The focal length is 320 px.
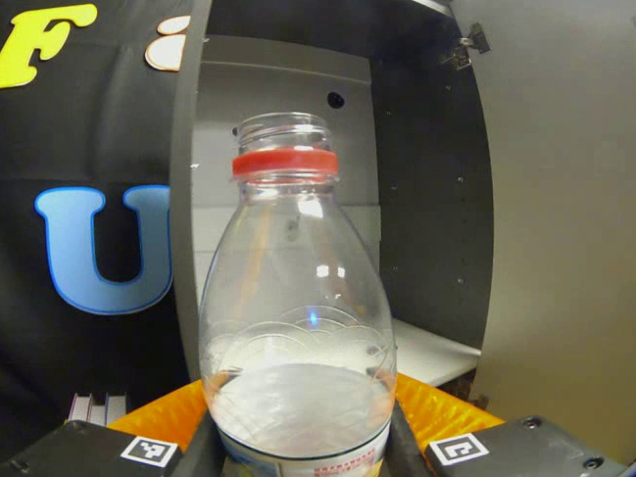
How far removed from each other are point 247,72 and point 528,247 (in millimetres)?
547

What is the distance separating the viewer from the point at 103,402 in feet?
1.157

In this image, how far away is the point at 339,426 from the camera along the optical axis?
7.5 cm

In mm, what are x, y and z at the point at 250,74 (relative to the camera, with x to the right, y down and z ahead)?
(-120, -338, 489)

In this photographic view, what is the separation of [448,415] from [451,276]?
0.382 meters

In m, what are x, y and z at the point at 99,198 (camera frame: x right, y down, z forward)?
(-0.443, -0.088, 0.520)

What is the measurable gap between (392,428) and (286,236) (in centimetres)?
8.5

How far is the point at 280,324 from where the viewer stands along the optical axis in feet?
0.256

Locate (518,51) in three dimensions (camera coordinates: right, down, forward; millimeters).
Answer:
(256, -257, 262)

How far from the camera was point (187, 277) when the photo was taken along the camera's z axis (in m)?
0.196

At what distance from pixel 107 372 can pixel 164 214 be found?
1.426 feet

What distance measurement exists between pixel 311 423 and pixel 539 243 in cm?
34.2

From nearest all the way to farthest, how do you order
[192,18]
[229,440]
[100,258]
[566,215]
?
[229,440] < [192,18] < [566,215] < [100,258]

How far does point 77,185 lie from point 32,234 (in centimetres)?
15.7

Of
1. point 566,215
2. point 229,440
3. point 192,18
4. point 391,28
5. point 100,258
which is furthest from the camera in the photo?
point 100,258

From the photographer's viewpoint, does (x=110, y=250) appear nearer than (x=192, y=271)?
No

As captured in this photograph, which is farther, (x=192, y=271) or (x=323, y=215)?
(x=192, y=271)

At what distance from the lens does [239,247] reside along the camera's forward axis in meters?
0.087

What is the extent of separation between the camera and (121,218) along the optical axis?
547mm

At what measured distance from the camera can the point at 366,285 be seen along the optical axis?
3.53 inches

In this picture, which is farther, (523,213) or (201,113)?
(201,113)

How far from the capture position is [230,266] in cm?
8.7

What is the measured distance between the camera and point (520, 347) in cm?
31.1
